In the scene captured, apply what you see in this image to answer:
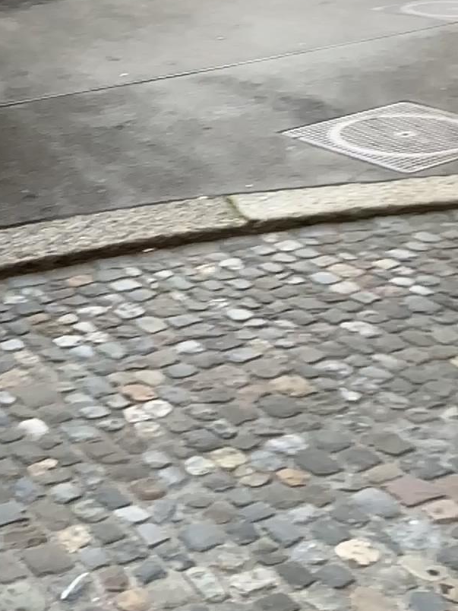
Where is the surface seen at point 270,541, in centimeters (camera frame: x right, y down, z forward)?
(9, 51, 262)

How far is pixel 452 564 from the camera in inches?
99.5

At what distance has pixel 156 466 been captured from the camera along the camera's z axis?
2.93 metres

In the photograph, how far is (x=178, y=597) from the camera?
2.43 metres

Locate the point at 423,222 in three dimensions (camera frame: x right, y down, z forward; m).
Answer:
(0.74, -0.32, 4.68)

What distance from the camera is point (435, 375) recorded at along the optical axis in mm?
3395

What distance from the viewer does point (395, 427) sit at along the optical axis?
122 inches

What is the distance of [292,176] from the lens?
5004 mm

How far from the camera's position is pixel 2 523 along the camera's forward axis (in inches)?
106

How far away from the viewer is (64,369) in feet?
11.4

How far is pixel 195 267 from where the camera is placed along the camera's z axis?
4.27 meters
